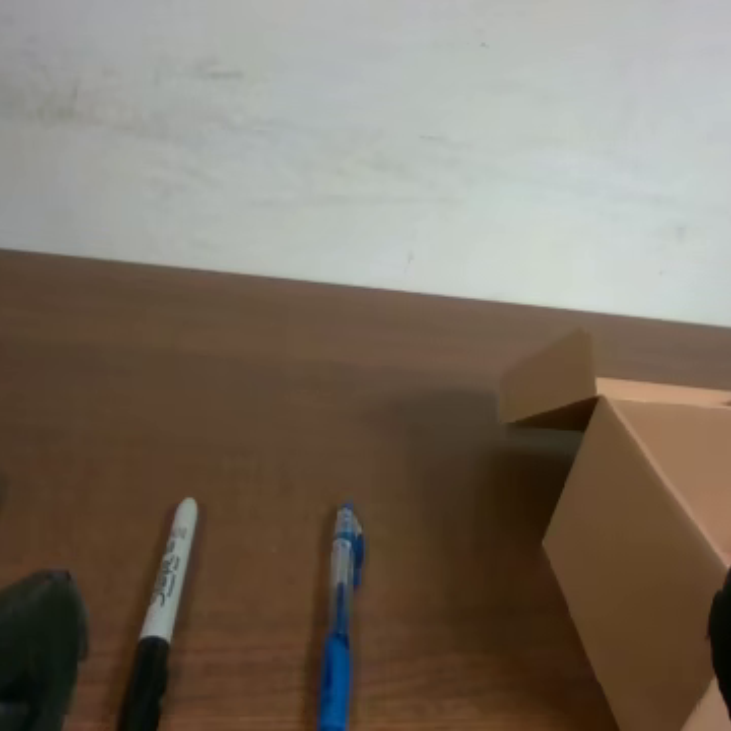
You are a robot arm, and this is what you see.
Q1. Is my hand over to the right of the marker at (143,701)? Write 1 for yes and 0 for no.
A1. 1

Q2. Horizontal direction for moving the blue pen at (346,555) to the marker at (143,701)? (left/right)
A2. left

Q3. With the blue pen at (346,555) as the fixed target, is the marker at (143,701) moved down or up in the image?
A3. up

